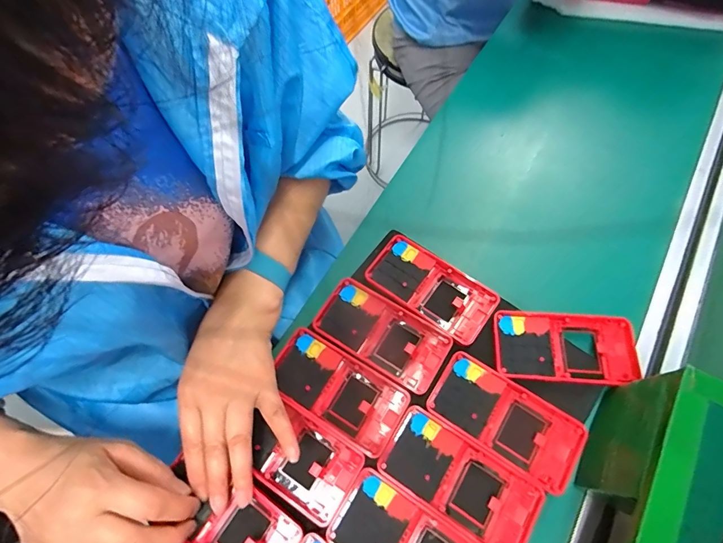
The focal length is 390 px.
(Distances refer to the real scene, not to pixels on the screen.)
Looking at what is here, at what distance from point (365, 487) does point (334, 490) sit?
1.02 inches

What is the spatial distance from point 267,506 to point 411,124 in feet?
4.85

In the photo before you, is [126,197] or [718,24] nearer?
[126,197]

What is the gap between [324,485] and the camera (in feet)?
1.04

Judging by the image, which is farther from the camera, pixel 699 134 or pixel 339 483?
pixel 699 134

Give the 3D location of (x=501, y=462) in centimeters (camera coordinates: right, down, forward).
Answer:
(11.4, 15.5, 31.7)

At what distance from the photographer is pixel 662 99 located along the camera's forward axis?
0.56m

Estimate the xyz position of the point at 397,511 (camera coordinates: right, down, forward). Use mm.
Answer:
(28, 190, 307)

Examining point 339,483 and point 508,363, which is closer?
point 339,483

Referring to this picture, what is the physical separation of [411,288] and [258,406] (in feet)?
0.58

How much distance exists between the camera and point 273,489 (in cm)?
31.5

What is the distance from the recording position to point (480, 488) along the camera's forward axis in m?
0.32

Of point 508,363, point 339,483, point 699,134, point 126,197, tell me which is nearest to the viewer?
point 126,197

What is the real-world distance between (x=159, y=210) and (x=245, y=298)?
0.397 feet

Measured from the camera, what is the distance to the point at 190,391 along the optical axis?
31.4 cm

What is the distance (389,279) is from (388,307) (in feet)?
0.09

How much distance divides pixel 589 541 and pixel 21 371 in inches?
17.55

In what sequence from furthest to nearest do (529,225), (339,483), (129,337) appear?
1. (529,225)
2. (339,483)
3. (129,337)

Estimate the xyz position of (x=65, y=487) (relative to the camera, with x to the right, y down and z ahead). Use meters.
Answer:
(-0.204, 0.148, 0.267)

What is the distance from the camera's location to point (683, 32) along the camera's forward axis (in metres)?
0.56

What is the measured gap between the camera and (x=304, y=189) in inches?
15.55

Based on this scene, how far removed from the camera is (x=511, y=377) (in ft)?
1.12

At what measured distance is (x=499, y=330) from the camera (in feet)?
1.20
